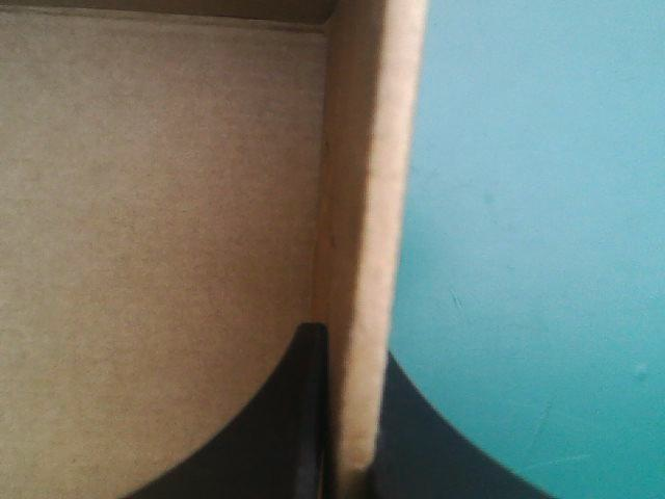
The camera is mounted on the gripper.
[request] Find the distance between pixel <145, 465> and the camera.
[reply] Approx. 17.9 cm.
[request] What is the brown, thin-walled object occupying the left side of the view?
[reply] It appears to be an open cardboard box.
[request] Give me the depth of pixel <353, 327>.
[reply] Approx. 7.4 cm.
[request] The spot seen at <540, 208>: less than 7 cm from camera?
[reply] No.
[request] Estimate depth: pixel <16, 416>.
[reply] Approx. 17.5 cm.
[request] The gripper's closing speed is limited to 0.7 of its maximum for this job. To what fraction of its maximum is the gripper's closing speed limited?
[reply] 0.7 of its maximum
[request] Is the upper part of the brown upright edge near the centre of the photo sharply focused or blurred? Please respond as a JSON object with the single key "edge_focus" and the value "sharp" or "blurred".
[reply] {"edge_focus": "blurred"}
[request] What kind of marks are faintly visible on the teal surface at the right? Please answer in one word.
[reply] Scratches
